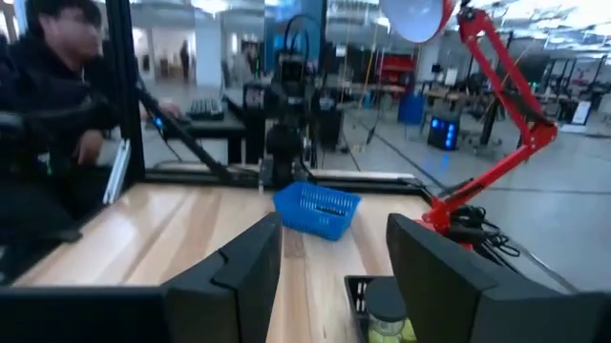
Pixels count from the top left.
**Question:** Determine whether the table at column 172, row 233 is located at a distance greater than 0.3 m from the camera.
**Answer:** yes

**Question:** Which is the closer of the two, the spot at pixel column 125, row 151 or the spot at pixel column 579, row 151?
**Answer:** the spot at pixel column 125, row 151

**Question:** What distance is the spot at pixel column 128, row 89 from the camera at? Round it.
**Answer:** around 0.7 m

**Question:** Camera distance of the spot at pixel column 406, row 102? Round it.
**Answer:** around 4.6 m

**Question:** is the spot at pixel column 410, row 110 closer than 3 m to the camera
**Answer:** no

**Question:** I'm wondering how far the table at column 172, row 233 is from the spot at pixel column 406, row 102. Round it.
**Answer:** around 4.5 m

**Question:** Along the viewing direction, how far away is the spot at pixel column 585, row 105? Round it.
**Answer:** around 4.4 m

